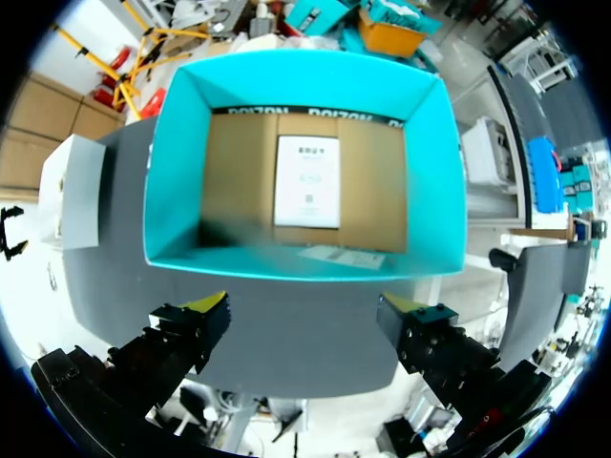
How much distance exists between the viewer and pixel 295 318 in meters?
0.351

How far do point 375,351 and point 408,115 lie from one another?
0.483 m

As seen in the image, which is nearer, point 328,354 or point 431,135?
point 431,135

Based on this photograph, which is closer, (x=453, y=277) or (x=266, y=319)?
(x=266, y=319)

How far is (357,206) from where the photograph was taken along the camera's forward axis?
347 mm

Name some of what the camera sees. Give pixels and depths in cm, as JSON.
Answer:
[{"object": "teal box", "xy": [162, 172], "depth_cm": 21.6}, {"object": "white label", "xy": [307, 181], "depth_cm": 34.7}]

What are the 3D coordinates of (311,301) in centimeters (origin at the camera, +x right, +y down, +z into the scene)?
(1.2, 13.9, 35.2)

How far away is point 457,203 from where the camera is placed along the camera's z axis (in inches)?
8.33

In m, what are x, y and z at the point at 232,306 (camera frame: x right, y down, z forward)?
(-0.139, 0.155, 0.349)

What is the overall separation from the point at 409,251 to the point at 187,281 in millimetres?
434

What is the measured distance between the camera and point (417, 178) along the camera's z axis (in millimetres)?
310

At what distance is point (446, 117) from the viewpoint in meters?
0.211

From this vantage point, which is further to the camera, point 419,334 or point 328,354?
point 328,354

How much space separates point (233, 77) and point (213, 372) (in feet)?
1.969

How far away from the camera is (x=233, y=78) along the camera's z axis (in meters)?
0.242

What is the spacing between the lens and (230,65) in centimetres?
21.1

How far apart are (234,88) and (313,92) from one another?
13.3 cm

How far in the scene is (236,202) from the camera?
0.345 metres
